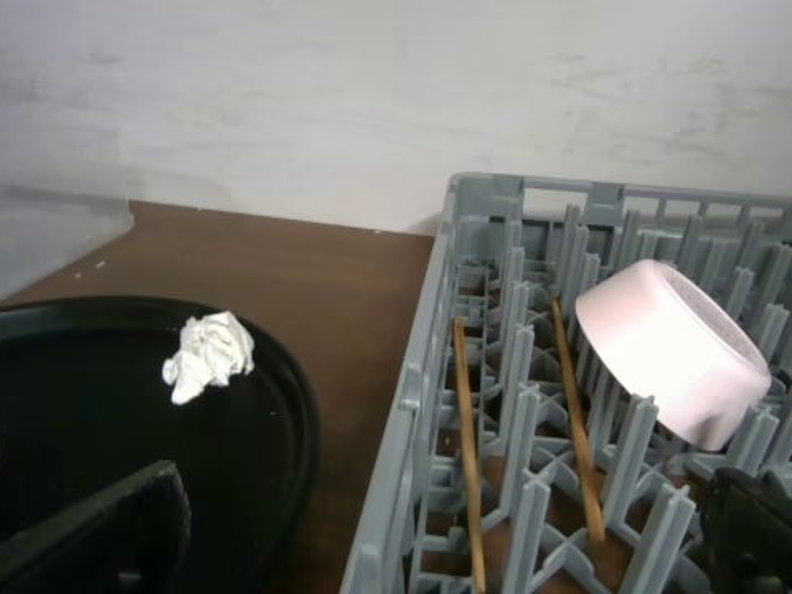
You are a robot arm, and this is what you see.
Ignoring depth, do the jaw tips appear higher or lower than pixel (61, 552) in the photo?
Higher
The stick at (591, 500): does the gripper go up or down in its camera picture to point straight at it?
Down
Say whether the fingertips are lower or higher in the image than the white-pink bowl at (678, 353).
Lower
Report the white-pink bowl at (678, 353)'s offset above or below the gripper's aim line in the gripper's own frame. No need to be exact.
Down by 3 inches
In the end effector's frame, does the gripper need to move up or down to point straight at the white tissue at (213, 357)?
Down
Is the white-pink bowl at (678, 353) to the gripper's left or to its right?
Right
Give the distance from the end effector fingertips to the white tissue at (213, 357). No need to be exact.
13 inches
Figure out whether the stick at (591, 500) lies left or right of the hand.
Right
